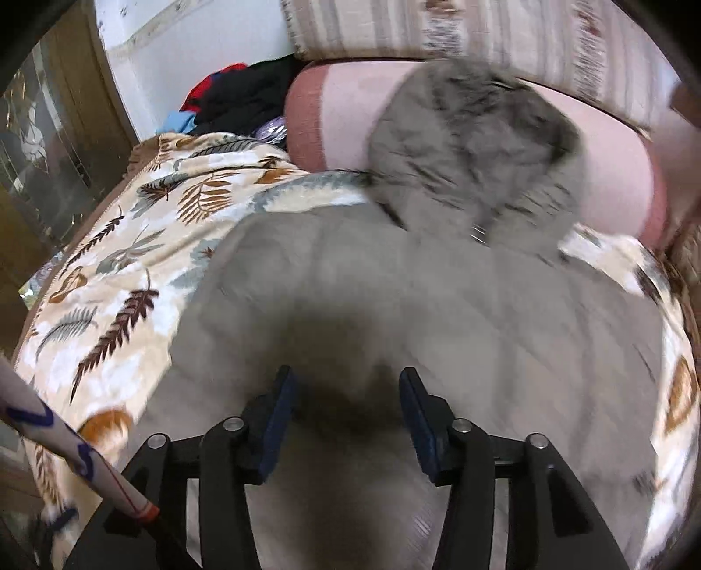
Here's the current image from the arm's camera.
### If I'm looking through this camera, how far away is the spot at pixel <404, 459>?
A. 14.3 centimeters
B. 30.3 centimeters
A

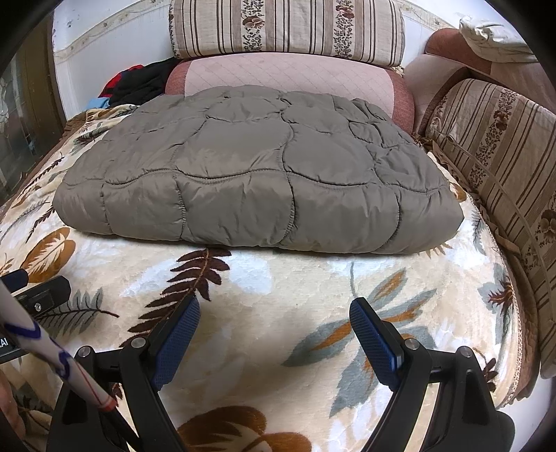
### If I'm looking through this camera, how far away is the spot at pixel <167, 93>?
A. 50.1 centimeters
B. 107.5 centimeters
A

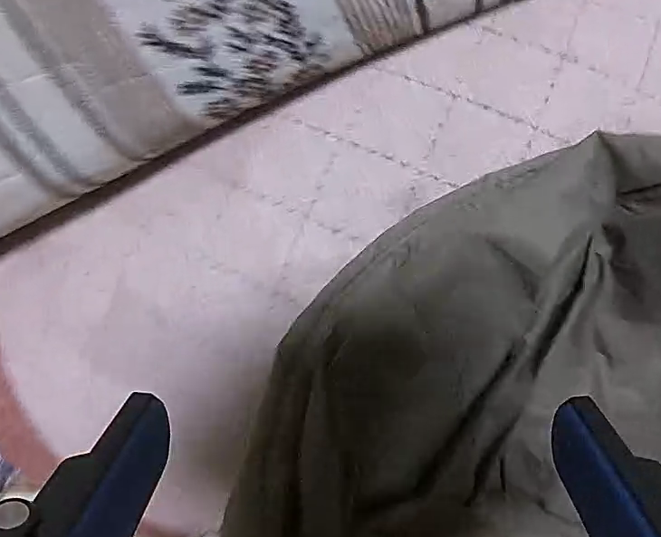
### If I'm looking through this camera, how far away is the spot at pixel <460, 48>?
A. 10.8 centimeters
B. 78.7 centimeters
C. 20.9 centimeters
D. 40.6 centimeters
C

